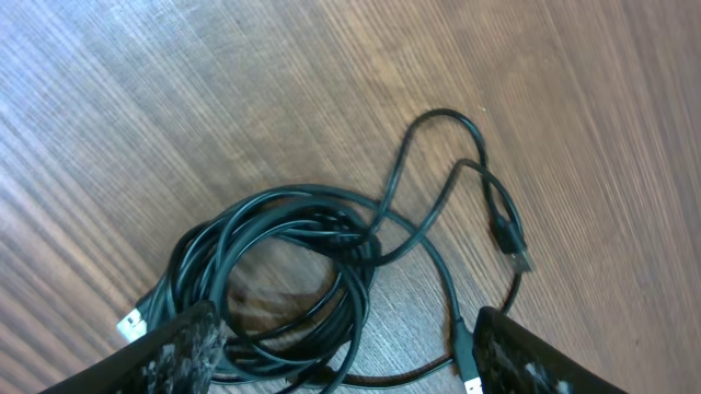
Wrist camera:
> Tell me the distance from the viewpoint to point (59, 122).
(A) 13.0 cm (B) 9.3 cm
(A) 13.0 cm
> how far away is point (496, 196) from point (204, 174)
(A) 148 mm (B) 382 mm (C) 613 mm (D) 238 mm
(A) 148 mm
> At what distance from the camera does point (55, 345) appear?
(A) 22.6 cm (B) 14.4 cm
(B) 14.4 cm
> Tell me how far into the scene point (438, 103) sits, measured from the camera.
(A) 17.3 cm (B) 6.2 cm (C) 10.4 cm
(A) 17.3 cm
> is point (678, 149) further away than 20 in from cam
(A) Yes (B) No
(B) No
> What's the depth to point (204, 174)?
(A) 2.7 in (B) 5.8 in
(B) 5.8 in
